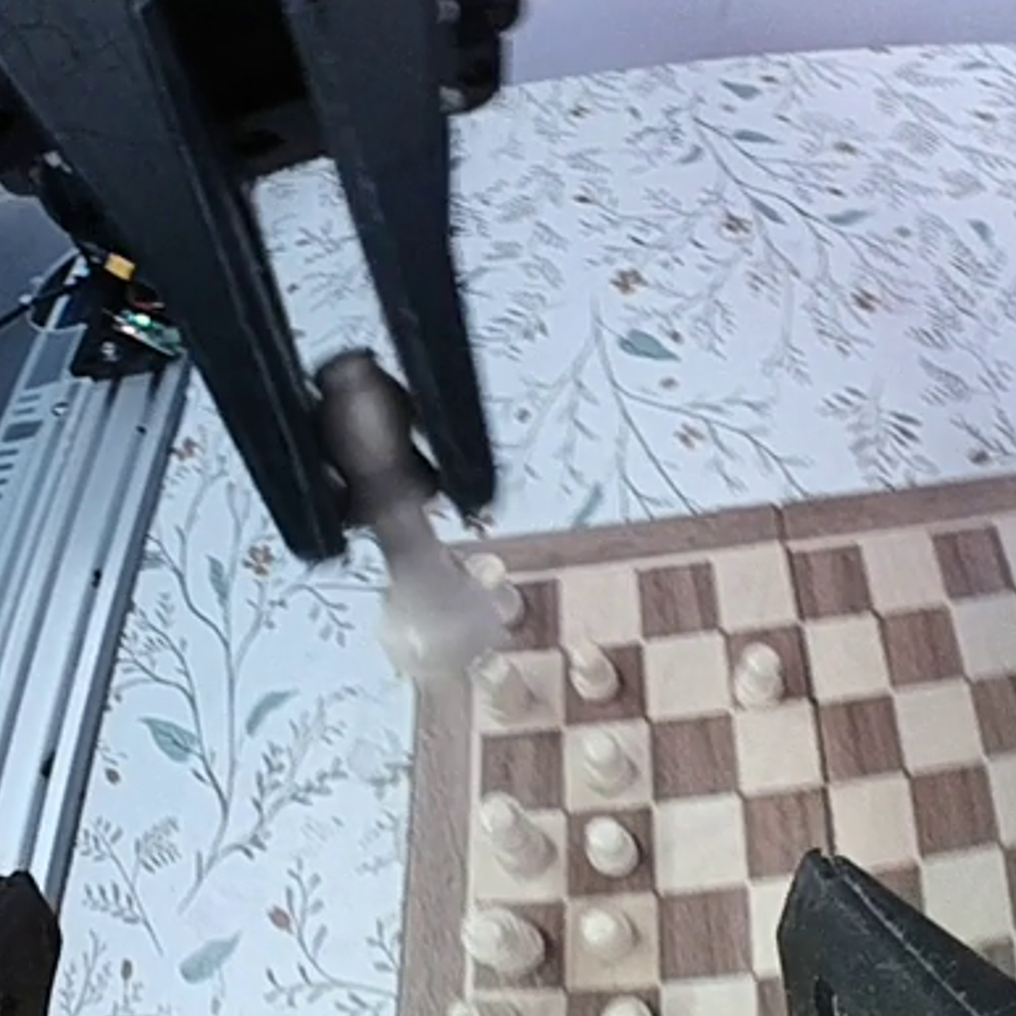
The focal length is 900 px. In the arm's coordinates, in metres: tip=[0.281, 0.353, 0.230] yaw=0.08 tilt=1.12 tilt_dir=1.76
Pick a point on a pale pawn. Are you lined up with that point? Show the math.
Pale pawn: pixel (517, 838)
Where the gripper would land if lowered vertically: (559, 1013)
Gap right in the picture ≈ -0.009 m
Gap up in the picture ≈ 0.060 m
Picture right, in the arm's axes = (cos(yaw), sin(yaw)) = (cos(0.08), sin(0.08)) = (0.997, 0.080)
Picture up, in the arm's axes = (-sin(yaw), cos(yaw)) = (-0.080, 0.997)
Move = gap right × picture right + gap up × picture up = -0.009 × (0.997, 0.080) + 0.060 × (-0.080, 0.997) = (-0.014, 0.059) m
New position = tip + move = (0.281, 0.353) + (-0.014, 0.059) = (0.267, 0.412) m
Distance to move = √((-0.014)² + 0.059²) = 0.061 m
Lined up (within 0.02 m)? 0.061 ≥ 0.02, so no
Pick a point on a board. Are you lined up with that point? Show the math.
Board: pixel (972, 733)
Where the gripper would land if lowered vertically: (559, 1013)
Gap right in the picture ≈ 0.152 m
Gap up in the picture ≈ 0.068 m
Picture right, in the arm's axes = (cos(yaw), sin(yaw)) = (cos(0.08), sin(0.08)) = (0.997, 0.080)
Picture up, in the arm's axes = (-sin(yaw), cos(yaw)) = (-0.080, 0.997)
Move = gap right × picture right + gap up × picture up = 0.152 × (0.997, 0.080) + 0.068 × (-0.080, 0.997) = (0.146, 0.080) m
New position = tip + move = (0.281, 0.353) + (0.146, 0.080) = (0.427, 0.433) m
Distance to move = √(0.146² + 0.080²) = 0.166 m
Lined up (within 0.02 m)? 0.166 ≥ 0.02, so no
